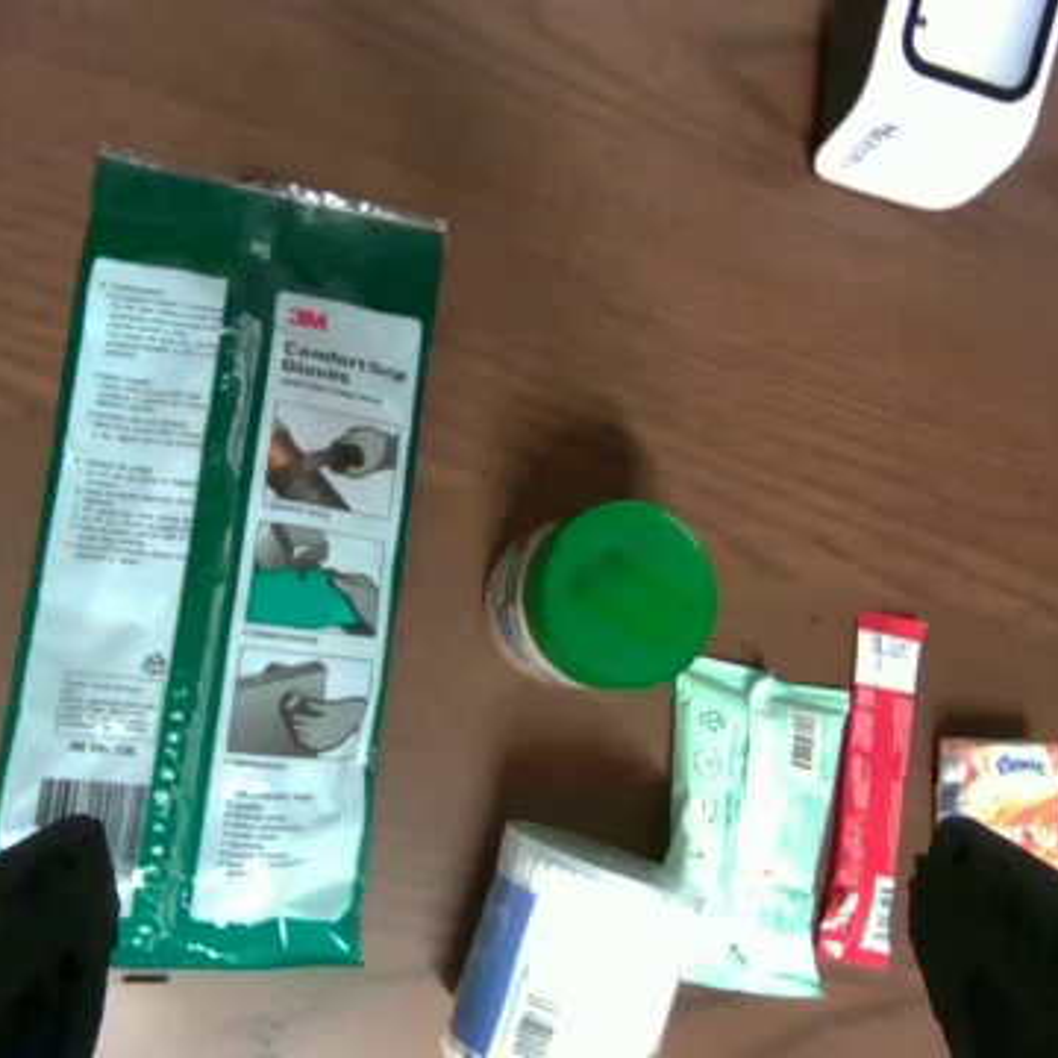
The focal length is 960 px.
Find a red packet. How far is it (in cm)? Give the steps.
Position in the image: (862, 894)
Edges: (852, 965), (890, 615)
Apparent size = √((890 − 852)² + (965 − 615)²) = 352 px
True size ≈ 15.8 cm
Distance from the camera = focal length × true size / apparent size = 960 × 15.8 / 352 = 43.1 cm
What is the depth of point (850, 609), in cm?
44.8
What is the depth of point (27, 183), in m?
0.374
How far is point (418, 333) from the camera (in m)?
0.401
